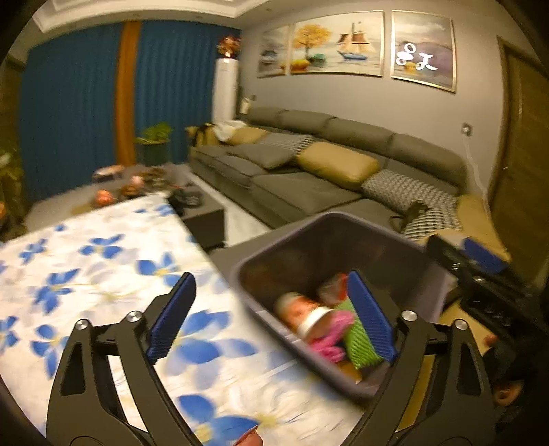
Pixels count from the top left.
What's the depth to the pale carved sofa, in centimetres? not in view
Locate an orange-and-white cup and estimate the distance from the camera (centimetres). <305, 314>, 27.1 cm
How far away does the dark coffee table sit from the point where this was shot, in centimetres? 94.1
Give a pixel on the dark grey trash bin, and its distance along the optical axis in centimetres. <425, 261>, 24.1 cm
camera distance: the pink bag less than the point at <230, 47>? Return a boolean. true
